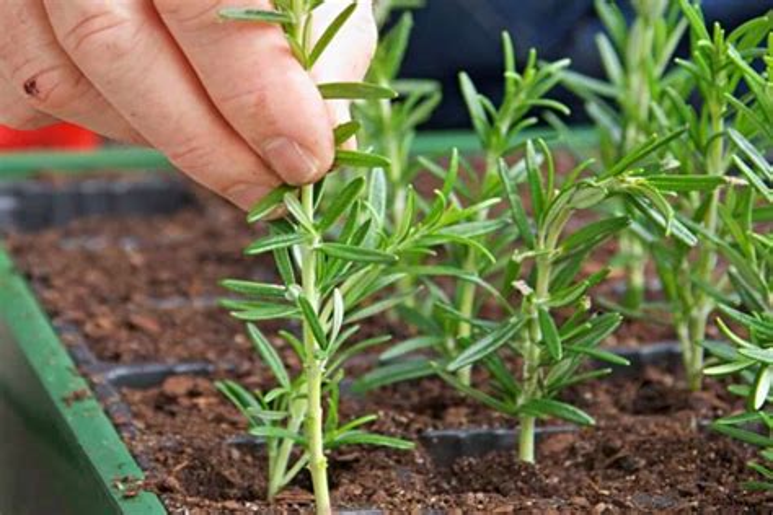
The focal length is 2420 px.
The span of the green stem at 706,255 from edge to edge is 4mm.
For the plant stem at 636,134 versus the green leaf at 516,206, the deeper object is the plant stem.
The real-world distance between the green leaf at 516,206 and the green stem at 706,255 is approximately 66mm.
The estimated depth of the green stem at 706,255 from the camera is 551mm.
